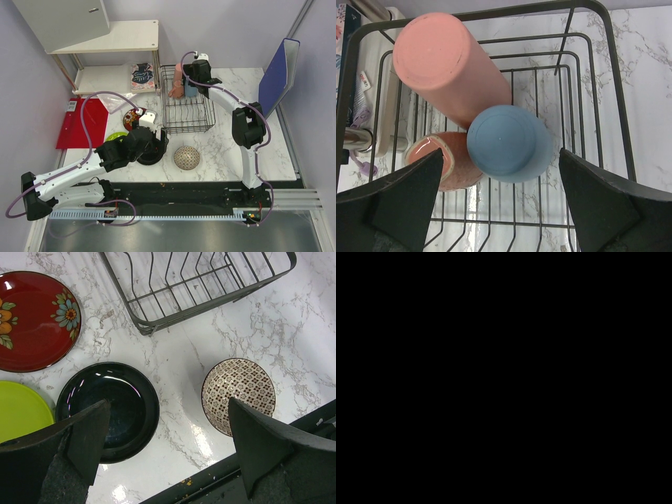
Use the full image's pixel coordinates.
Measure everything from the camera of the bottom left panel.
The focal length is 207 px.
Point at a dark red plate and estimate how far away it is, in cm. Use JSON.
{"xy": [34, 320], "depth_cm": 31.8}
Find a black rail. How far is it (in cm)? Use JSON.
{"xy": [206, 475], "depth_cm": 33.9}
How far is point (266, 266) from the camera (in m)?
0.41
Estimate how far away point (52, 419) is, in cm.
29.3
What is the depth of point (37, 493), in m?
0.07
